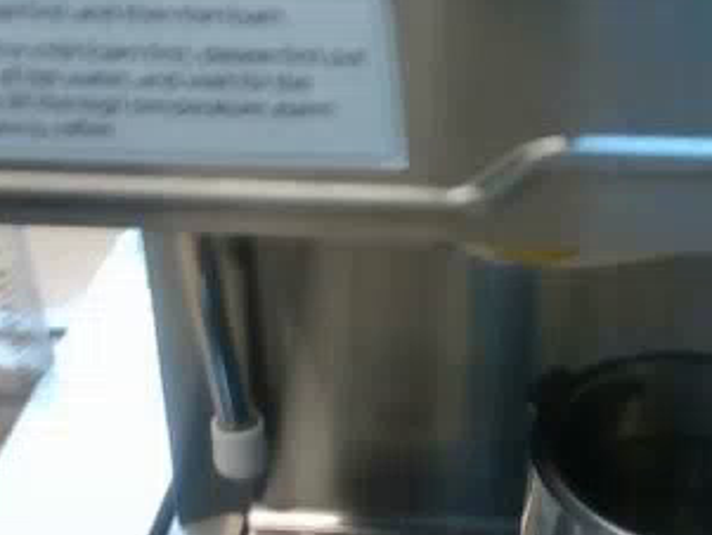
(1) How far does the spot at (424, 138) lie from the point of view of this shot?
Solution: about 16.9 cm
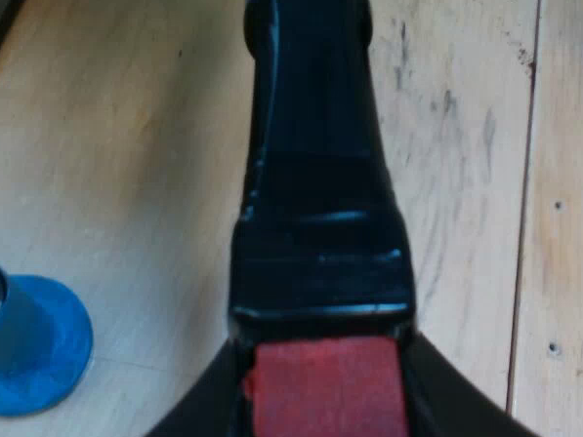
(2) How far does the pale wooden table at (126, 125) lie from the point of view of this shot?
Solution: about 26.7 cm
